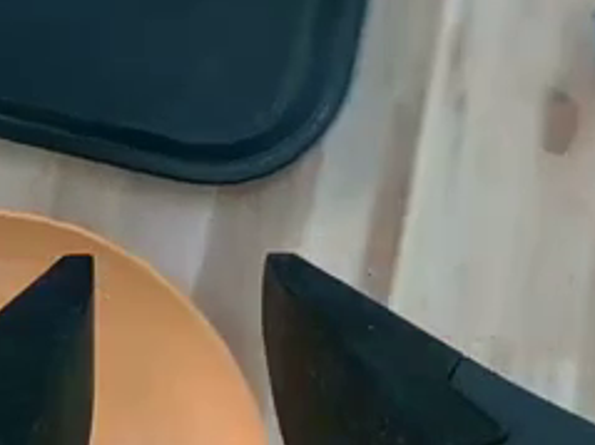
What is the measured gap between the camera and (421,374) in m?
0.077

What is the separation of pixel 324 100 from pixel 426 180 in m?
0.064

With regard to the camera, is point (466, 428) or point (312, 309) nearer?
point (466, 428)

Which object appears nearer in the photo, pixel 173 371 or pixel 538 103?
pixel 173 371

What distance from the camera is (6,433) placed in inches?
2.32

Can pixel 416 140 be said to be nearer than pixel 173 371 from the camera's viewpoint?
No

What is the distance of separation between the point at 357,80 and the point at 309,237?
8.0 centimetres

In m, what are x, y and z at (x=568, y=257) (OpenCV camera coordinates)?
(0.121, 0.015, 0.411)

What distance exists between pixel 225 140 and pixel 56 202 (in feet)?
0.277

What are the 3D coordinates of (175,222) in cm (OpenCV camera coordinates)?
(-5.7, 0.0, 37.3)

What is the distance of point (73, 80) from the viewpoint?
1.206 ft

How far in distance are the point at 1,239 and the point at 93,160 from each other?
56mm

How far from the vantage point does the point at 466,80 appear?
41.2 centimetres

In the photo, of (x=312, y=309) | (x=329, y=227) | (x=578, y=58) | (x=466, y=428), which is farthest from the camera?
(x=578, y=58)

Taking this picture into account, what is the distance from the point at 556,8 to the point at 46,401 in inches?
16.07

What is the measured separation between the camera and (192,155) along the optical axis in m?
0.368

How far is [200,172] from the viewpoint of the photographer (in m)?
0.363

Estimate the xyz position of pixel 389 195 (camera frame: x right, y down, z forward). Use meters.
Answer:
(0.041, -0.013, 0.397)

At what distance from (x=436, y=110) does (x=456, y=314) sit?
96 mm

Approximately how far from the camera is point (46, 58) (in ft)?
1.202

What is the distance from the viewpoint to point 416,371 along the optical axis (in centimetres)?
7.8

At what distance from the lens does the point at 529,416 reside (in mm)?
71

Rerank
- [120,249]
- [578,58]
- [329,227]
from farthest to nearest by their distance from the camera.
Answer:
1. [578,58]
2. [329,227]
3. [120,249]
